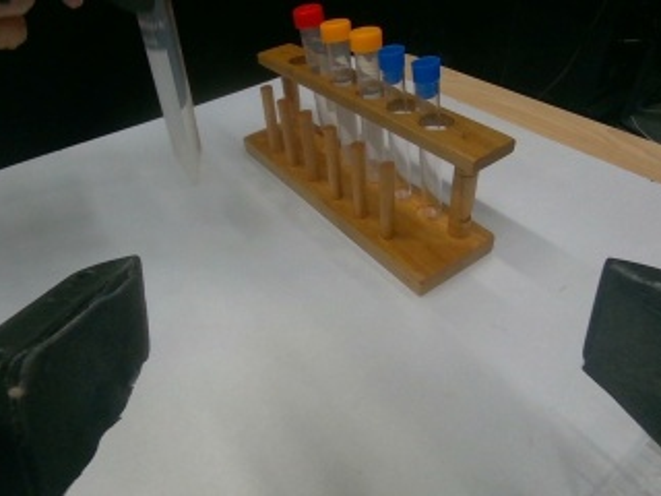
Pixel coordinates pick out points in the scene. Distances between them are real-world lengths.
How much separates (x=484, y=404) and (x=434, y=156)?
0.454 ft

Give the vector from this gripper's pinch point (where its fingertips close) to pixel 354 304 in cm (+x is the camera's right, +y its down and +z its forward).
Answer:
(0.9, 2.9, 17.1)

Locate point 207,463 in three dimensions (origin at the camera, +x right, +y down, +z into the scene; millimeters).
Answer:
(-59, 105, 215)

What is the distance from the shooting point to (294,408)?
0.768ft

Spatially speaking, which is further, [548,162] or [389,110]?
[548,162]

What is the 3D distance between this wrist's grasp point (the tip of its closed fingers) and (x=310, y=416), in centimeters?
14.3

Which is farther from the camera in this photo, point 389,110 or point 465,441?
point 389,110

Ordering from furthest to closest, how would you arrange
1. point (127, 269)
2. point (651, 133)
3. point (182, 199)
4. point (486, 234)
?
point (651, 133) > point (182, 199) > point (486, 234) > point (127, 269)

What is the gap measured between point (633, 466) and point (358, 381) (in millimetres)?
130

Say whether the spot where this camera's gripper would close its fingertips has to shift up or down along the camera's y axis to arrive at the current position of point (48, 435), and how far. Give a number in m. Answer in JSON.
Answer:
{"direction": "down", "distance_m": 0.018}

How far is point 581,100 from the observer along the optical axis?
1462 millimetres

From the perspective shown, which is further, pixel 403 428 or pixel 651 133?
pixel 651 133

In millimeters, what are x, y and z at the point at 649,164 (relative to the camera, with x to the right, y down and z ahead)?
(287, -75, 408)

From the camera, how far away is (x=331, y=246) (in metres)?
0.326

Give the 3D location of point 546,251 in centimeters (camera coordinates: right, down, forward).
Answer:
(14.6, 0.2, 30.7)

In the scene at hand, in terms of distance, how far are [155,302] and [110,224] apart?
0.359 ft

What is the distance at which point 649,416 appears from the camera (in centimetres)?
7.4

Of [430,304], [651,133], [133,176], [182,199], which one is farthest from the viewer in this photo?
[651,133]

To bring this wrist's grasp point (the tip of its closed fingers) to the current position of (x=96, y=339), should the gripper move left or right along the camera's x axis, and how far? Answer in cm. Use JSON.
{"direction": "left", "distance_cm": 4.2}

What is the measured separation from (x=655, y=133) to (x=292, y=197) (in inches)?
66.38

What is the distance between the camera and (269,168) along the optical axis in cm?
40.1

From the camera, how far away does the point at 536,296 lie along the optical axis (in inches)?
10.98

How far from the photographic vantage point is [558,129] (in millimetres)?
464

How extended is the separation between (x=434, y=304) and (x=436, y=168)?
0.087 m

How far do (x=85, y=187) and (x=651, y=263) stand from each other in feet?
1.491

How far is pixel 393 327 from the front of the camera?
0.269 metres

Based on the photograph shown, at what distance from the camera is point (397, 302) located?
0.927 feet
